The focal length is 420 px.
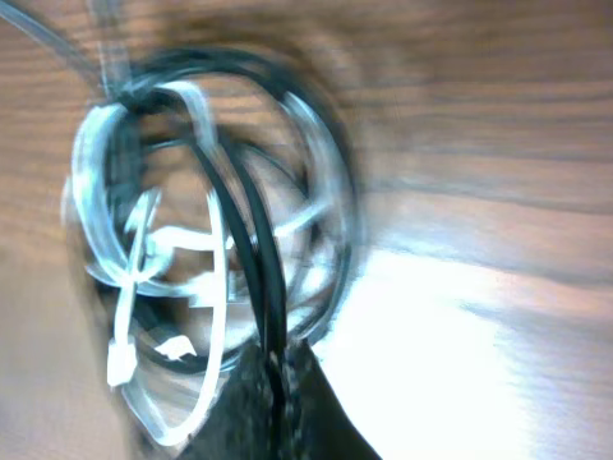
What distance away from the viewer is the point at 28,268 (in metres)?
0.234

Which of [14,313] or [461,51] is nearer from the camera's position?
[461,51]

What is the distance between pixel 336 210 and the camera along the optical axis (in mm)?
170

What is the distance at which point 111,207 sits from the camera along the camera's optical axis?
19.3cm

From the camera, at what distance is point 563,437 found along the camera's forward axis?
16.8 centimetres

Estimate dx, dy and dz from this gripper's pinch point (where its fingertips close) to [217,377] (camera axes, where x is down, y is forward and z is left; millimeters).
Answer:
(41, 113, 36)

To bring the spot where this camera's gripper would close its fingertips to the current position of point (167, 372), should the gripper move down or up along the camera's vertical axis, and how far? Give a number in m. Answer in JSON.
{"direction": "down", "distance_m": 0.044}

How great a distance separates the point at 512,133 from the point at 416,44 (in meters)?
0.044

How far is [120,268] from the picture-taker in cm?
20.0

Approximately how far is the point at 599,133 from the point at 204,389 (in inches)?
7.87

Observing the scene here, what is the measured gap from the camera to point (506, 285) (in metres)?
0.159

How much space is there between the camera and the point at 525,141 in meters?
0.144

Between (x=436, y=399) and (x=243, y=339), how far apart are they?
0.088 meters

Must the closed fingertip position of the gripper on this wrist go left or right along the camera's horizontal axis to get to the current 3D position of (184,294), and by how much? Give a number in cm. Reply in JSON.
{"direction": "left", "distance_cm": 5.1}

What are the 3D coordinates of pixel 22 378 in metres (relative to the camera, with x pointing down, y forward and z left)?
(0.103, 0.267, 0.196)

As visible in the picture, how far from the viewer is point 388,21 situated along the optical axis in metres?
0.145

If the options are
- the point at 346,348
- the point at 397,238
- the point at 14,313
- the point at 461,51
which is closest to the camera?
the point at 461,51

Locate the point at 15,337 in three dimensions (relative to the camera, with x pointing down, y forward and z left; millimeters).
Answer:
(72, 256, 193)

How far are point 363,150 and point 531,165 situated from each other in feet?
0.185

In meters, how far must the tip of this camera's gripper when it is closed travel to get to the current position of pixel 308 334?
0.095

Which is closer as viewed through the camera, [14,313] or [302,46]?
[302,46]

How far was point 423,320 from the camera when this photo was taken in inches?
6.76

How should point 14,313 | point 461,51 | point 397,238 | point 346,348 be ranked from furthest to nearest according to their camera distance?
point 14,313
point 346,348
point 397,238
point 461,51

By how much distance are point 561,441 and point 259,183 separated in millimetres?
156

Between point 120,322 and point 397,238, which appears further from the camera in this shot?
point 120,322

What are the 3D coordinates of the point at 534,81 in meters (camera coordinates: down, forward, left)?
(-0.048, 0.139, -0.072)

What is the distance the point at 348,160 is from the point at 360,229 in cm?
2.8
